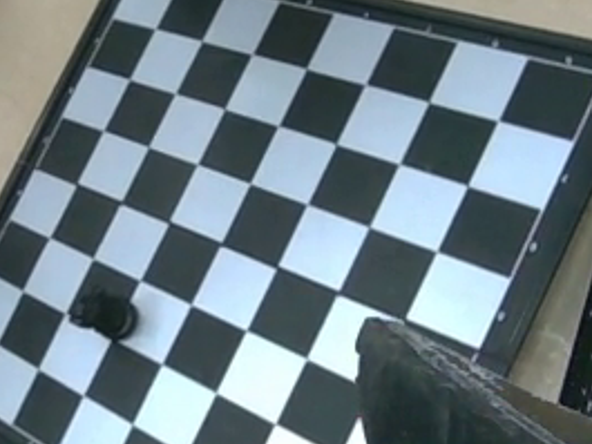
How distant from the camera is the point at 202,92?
56.3 centimetres

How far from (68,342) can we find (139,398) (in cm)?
5.8

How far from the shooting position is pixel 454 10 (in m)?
0.549

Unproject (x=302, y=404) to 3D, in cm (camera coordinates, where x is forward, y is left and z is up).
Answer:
(48.5, -0.1, -8.9)

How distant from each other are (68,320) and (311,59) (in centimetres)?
20.0

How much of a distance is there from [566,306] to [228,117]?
0.201 m

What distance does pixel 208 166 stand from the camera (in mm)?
546

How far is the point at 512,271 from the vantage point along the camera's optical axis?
18.66 inches

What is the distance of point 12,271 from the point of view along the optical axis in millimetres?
569

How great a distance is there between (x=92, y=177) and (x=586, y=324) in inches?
11.04

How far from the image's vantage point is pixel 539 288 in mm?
467

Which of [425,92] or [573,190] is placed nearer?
[573,190]

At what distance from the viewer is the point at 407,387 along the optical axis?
0.451ft

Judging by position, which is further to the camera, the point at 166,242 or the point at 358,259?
the point at 166,242

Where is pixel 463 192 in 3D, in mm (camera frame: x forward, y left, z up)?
(493, -77, 14)

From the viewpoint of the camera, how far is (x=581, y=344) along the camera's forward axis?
0.441 meters

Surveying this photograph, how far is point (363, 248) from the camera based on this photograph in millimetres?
500

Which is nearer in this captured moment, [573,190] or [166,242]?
[573,190]

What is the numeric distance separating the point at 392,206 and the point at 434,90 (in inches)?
2.53

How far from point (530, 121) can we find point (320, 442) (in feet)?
0.599

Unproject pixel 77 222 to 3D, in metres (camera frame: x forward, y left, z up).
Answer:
(0.564, 0.129, 0.000)
